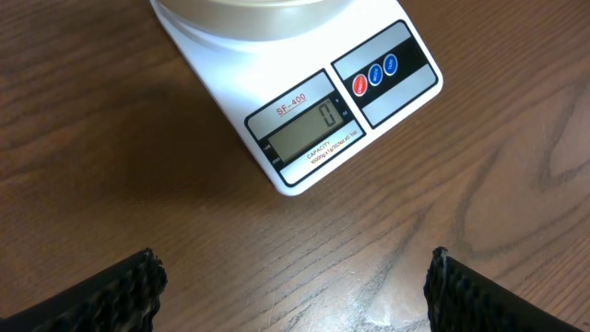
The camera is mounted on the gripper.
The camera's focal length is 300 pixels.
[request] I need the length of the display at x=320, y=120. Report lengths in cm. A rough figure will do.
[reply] 5
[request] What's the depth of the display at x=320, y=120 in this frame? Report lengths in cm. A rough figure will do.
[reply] 20
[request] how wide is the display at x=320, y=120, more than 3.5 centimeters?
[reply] No
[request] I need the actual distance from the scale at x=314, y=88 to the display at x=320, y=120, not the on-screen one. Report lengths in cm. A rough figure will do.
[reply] 2
